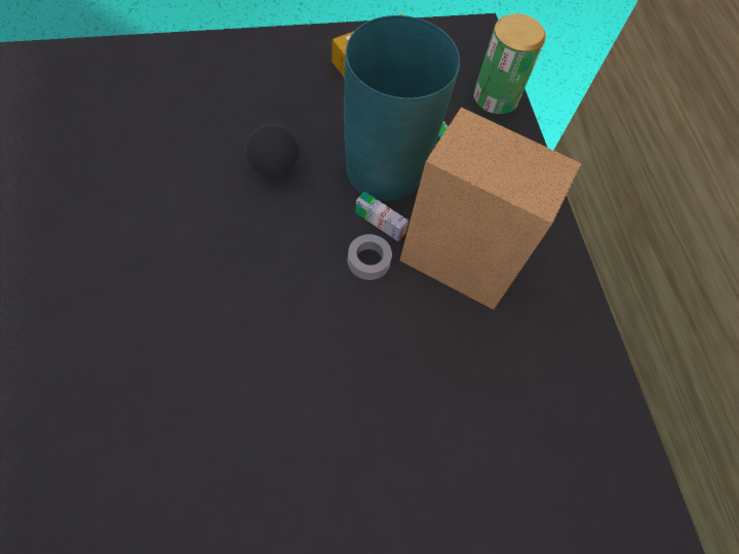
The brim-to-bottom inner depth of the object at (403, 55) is 189 mm.
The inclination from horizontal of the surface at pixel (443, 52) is 90°.
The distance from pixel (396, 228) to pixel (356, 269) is 71 mm.
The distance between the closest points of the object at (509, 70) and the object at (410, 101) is 121 mm.
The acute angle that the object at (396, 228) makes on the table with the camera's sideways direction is 37°.
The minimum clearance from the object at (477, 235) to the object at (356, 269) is 12 mm.
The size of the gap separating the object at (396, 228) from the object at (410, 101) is 10 mm.
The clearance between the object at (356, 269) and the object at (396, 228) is 18 mm.
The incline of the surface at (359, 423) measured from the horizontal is 0°.
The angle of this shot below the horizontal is 63°.
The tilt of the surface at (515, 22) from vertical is 90°.
